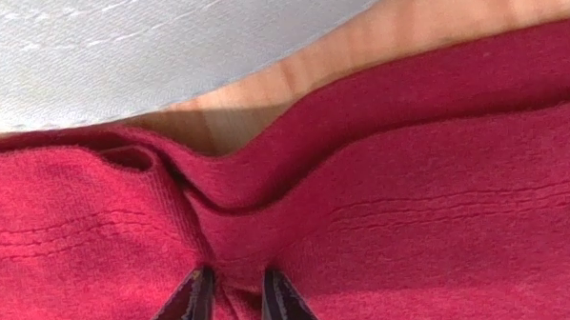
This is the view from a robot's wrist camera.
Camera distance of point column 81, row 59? 9.4 cm
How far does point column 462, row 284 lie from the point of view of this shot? 13.5 cm
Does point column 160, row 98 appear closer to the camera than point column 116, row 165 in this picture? yes
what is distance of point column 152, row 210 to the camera 13.5 cm
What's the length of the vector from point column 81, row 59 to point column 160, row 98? 1.5 cm
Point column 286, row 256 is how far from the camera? 13.8 cm
